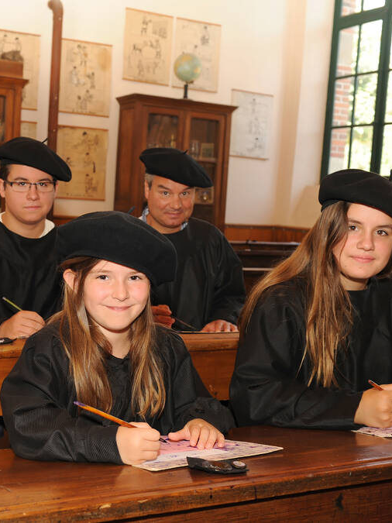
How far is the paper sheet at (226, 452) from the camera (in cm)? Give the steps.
Endpoints: (137, 467), (281, 447)
Real span: about 35.1 cm
Apparent span = sqrt((281 - 137)^2 + (467 - 447)^2) = 145 px
Focal length: about 720 px
Distance = focal length * real span / apparent span = 720 * 35.1 / 145 = 174.3 cm
